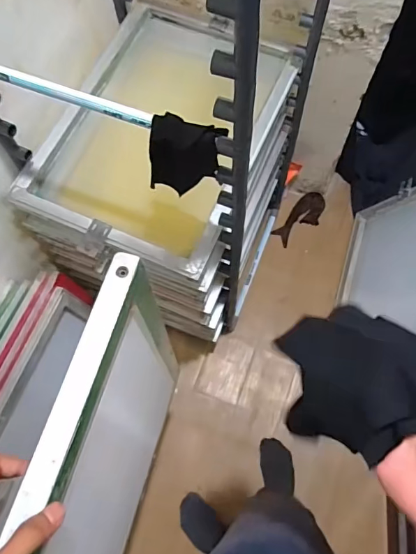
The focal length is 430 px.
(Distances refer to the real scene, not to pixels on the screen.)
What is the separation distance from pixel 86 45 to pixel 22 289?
645 mm

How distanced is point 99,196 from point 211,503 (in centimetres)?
97.2

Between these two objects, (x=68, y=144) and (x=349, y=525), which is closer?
(x=68, y=144)

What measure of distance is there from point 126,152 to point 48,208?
0.803ft

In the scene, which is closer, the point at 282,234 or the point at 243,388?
the point at 243,388

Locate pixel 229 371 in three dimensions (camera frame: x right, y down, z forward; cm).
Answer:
(7.6, 32.7, 148.2)

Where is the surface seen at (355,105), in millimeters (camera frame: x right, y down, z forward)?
(435, -505, 1264)

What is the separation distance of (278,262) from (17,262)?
917 millimetres

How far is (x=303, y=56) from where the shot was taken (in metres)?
1.022

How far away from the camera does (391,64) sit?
1.458m

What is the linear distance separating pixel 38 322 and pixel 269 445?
83.1cm

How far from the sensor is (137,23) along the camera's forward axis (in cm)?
112.1

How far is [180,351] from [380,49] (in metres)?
1.059

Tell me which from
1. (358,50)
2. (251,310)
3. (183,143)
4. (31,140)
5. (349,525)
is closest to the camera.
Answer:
(183,143)

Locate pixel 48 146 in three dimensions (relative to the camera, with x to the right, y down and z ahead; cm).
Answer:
(-36.6, -29.8, 98.3)

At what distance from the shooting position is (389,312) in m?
1.266

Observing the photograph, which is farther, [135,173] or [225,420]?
[225,420]

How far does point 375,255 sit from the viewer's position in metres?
1.449

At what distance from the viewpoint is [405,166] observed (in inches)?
62.38

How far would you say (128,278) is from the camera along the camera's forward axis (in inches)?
16.04

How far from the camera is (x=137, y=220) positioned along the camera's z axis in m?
1.048

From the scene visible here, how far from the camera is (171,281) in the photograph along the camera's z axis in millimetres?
1025

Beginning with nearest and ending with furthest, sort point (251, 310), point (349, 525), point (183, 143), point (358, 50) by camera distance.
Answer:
point (183, 143) < point (358, 50) < point (349, 525) < point (251, 310)
